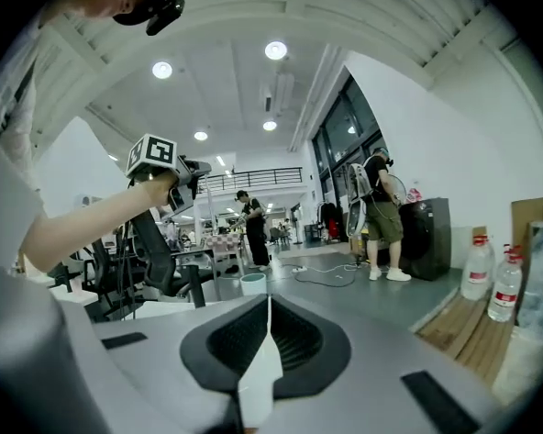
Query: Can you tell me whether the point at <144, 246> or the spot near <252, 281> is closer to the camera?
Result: the spot near <252, 281>
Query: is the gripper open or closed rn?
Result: closed
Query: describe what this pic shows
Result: A wide fisheye view over a gripper in a bright, high-ceilinged workspace, with an arm holding a device with a black and white marker cube on the left, two people standing further back, and labelled bottles on the right.
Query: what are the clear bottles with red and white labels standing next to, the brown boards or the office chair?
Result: the brown boards
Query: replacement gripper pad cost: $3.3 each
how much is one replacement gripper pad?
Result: One replacement gripper pad costs $3.3.
